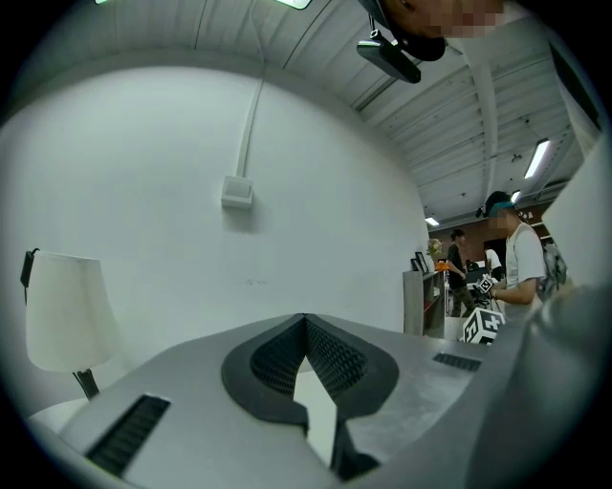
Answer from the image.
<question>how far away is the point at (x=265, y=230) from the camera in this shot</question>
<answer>45.4 cm</answer>
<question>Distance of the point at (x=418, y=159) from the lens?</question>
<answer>186.2 cm</answer>
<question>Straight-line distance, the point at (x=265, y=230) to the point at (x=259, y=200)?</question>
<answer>10.7 cm</answer>
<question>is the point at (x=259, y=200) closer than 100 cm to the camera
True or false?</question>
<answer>True</answer>
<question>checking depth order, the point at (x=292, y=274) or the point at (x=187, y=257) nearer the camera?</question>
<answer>The point at (x=187, y=257)</answer>
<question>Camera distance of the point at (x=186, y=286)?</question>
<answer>31.1 cm</answer>
